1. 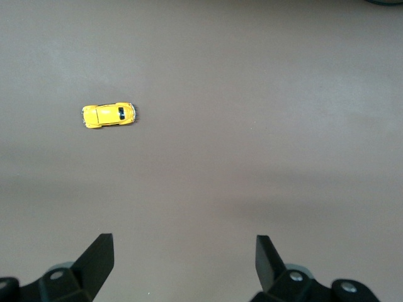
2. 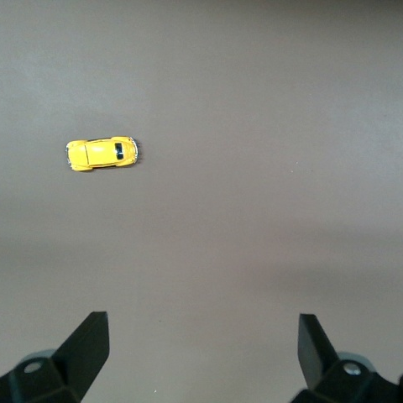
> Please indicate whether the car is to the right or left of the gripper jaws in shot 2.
left
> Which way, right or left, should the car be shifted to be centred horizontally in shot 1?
right
